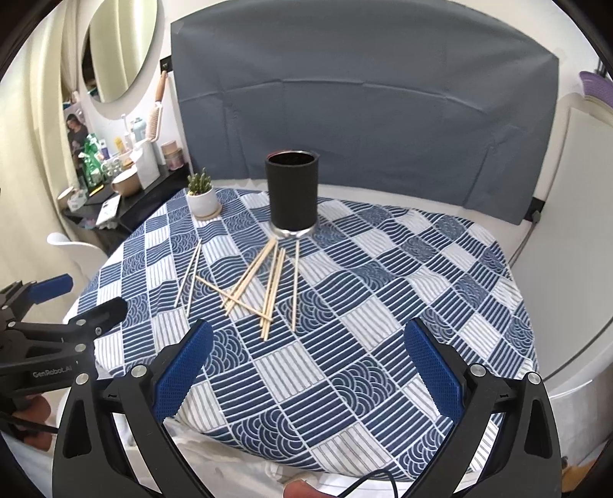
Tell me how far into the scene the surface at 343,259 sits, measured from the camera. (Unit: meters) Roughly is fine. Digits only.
0.46

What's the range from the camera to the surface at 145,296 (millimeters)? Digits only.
388

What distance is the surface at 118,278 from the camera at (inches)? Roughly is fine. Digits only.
16

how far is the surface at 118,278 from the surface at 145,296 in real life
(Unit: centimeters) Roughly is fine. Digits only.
12

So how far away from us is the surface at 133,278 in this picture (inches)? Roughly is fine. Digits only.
17

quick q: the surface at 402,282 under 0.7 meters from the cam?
yep

